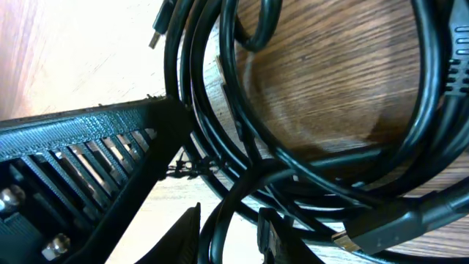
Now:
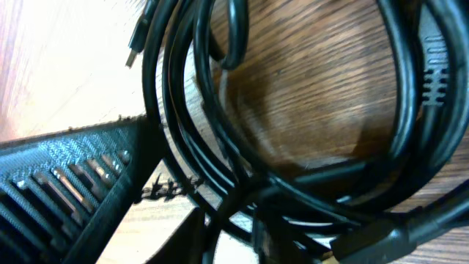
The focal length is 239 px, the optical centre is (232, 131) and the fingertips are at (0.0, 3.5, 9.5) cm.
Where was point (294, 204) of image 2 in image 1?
[308, 188]
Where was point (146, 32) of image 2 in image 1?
[171, 12]
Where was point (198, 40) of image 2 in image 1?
[225, 19]
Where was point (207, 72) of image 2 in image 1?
[232, 52]
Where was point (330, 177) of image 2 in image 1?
[345, 163]
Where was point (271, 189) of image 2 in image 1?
[286, 172]
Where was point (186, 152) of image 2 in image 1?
[200, 134]
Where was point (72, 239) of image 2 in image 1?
[104, 209]
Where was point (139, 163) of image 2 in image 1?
[164, 141]
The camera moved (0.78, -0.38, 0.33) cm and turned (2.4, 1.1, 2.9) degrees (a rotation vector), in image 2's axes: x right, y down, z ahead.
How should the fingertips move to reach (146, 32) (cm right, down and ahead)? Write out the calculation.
Match in image 1: (171, 12)
Lens distortion: small
Corrected for the turn = (171, 12) rotated by (-2.4, -1.1, -2.9) degrees = (162, 27)
Parallax in x = 162 - 146 = 16 px
Pixels from centre = 162 - 232 = -70 px
Depth = (focal length · move right - pixels from centre · move ahead) / parallax = (239 · 0.78 - (-70) · 0.33) / 16 = (186.42 - (-23.1)) / 16 = 209.52 / 16 = 13.1 cm
Right of the camera = (x - centre x) · depth / focal length = (146 - 232) · 13.1 / 239 = -4.7 cm
Down from the camera = (y - centre y) · depth / focal length = (32 - 131) · 13.1 / 239 = -5.4 cm
From the fingertips = (right, down, depth) - fingertips = (-4.7, -5.4, 13.1) - (0.0, 3.5, 9.5) = (-4.7, -8.9, 3.6) cm
Between the fingers? no
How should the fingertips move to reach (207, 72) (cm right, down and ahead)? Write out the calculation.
Match in image 1: (232, 52)
Lens distortion: small
Corrected for the turn = (232, 52) rotated by (-2.4, -1.1, -2.9) degrees = (224, 63)
Parallax in x = 224 - 207 = 17 px
Pixels from centre = 224 - 232 = -8 px
Depth = (focal length · move right - pixels from centre · move ahead) / parallax = (239 · 0.78 - (-8) · 0.33) / 17 = (186.42 - (-2.64)) / 17 = 189.06 / 17 = 11.1 cm
Right of the camera = (x - centre x) · depth / focal length = (207 - 232) · 11.1 / 239 = -1.2 cm
Down from the camera = (y - centre y) · depth / focal length = (72 - 131) · 11.1 / 239 = -2.7 cm
From the fingertips = (right, down, depth) - fingertips = (-1.2, -2.7, 11.1) - (0.0, 3.5, 9.5) = (-1.2, -6.2, 1.6) cm
Between the fingers? no
